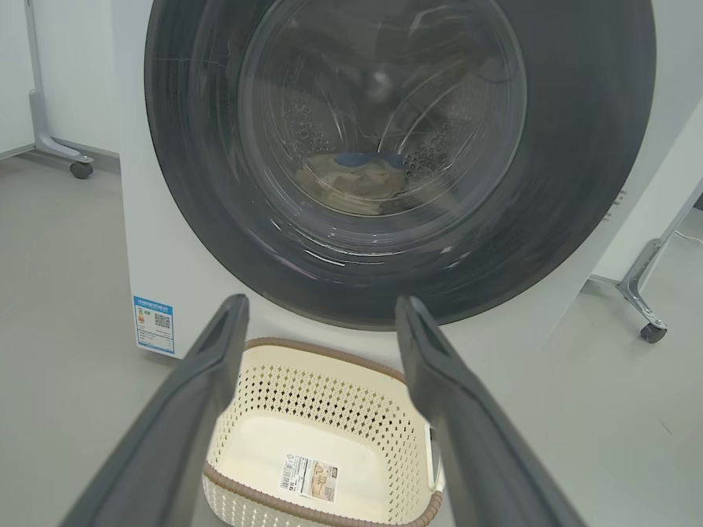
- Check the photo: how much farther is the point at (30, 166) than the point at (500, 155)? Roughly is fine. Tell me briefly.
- 73 cm.
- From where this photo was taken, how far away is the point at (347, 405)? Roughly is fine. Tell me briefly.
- The point at (347, 405) sits about 61 cm away.
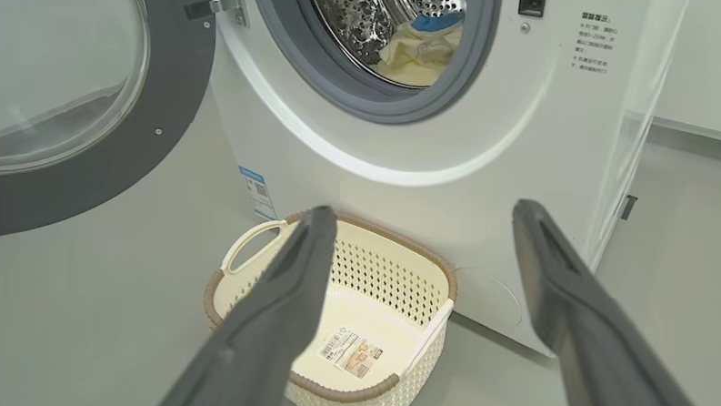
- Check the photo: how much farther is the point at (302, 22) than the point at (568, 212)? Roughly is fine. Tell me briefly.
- 16 cm.
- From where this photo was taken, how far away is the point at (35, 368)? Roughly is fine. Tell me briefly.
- The point at (35, 368) sits about 73 cm away.
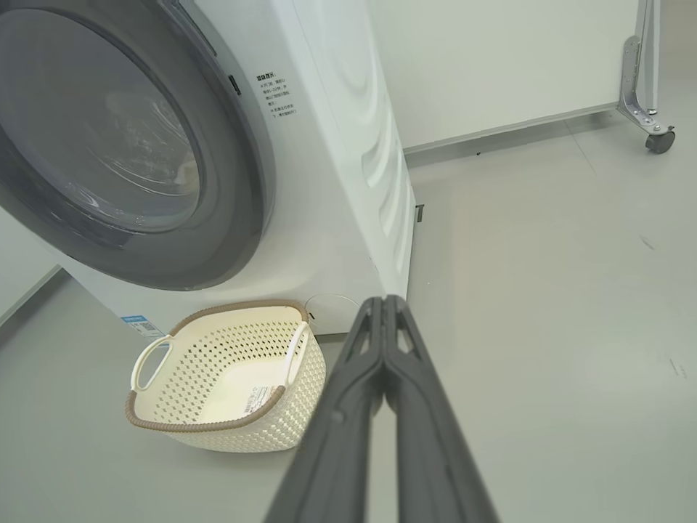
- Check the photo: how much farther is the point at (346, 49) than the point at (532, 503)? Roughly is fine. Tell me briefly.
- 12 cm.
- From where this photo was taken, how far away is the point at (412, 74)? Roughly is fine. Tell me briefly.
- The point at (412, 74) sits about 95 cm away.
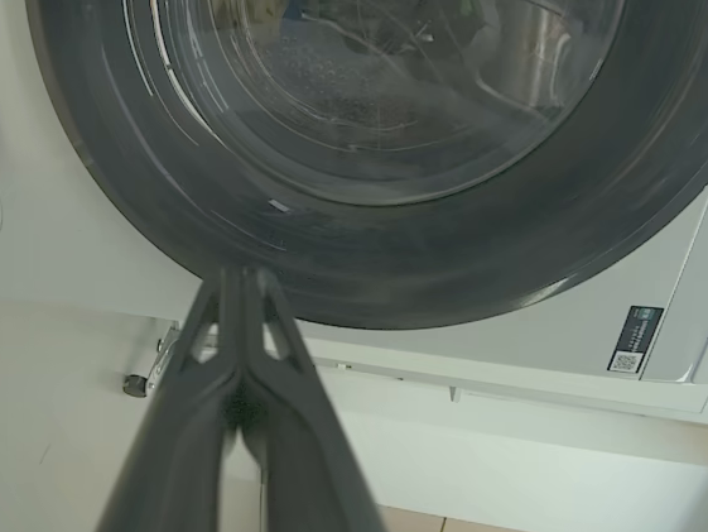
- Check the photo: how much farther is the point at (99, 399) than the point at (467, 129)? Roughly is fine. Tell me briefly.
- 72 cm.
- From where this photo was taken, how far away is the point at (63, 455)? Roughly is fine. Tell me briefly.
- The point at (63, 455) sits about 106 cm away.
